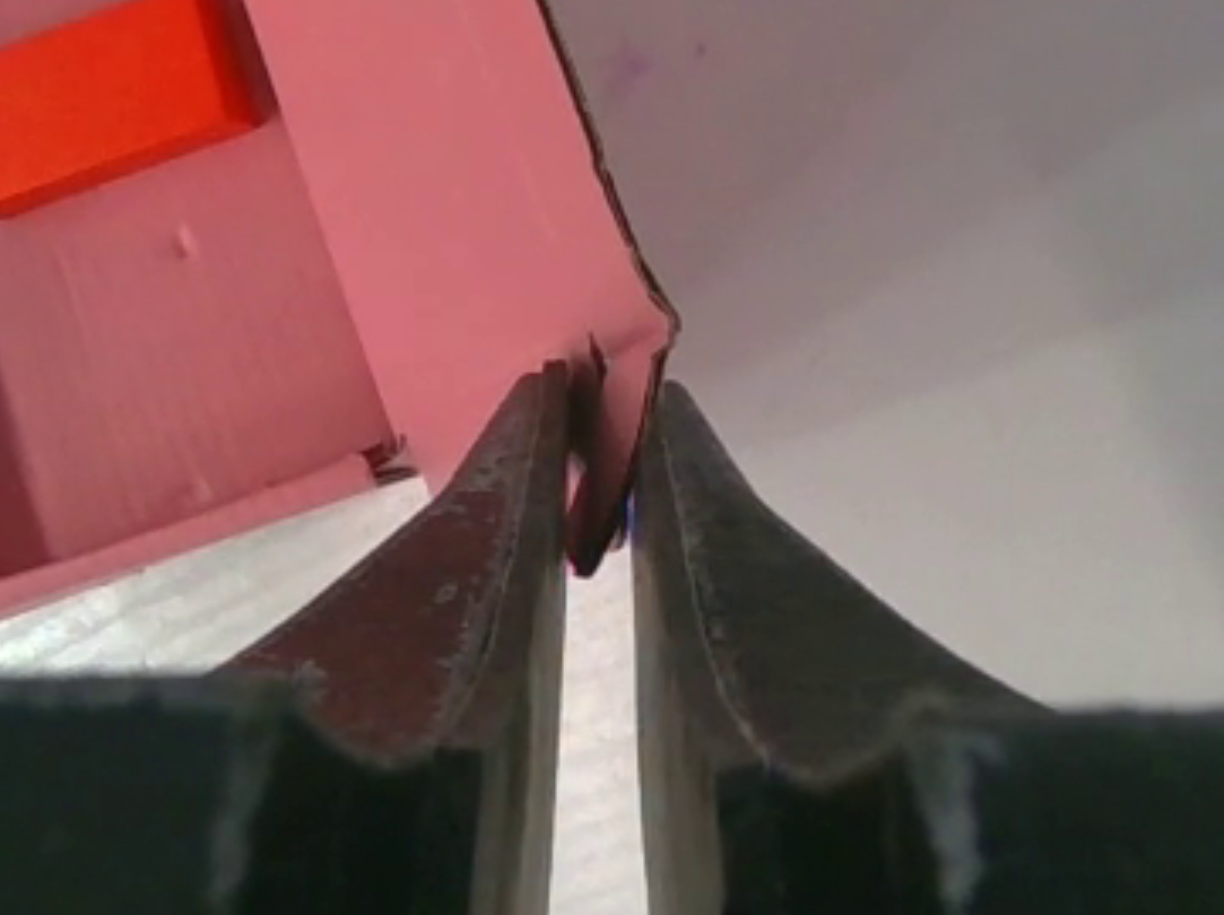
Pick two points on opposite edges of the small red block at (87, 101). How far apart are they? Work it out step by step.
Actual size ≈ 2.6 cm
Endpoints: (61, 27), (115, 177)
Size in the image = √((115 − 61)² + (177 − 27)²) = 159 px
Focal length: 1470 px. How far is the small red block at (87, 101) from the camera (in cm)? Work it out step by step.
Depth = focal length × actual size / size in the image = 1470 × 2.6 / 159 = 24.0 cm
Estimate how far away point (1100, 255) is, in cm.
19.5
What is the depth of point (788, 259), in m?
0.211
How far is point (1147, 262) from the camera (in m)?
0.193
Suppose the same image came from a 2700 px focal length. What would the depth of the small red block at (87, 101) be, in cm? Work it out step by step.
Depth = focal length × actual size / size in the image = 2700 × 2.6 / 159 = 44.2 cm
